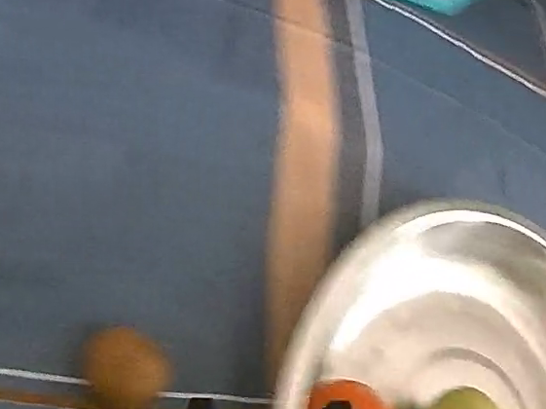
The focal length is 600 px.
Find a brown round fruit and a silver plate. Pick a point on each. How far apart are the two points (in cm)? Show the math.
Brown round fruit: at (125, 365), depth ≈ 17.4 cm
Silver plate: at (449, 295), depth ≈ 27.2 cm
Gap across the image ≈ 13.0 cm
Depth gap = 27.2 − 17.4 = 9.8 cm
Total distance = √(gap across the image² + depth gap²) = √(13.0² + 9.8²) = 16.3 cm
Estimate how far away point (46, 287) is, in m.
0.188
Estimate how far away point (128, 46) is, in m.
0.225
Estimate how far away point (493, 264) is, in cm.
27.6
